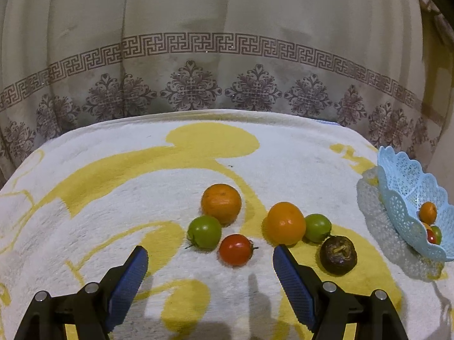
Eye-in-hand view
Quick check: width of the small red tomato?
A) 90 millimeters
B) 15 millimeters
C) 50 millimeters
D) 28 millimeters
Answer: D
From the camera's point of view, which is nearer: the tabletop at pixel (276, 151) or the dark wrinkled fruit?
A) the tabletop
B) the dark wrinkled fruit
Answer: B
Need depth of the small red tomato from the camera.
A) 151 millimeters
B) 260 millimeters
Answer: A
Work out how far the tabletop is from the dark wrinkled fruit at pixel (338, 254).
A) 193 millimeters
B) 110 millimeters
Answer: A
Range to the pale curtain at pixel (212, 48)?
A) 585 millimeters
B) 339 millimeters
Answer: B
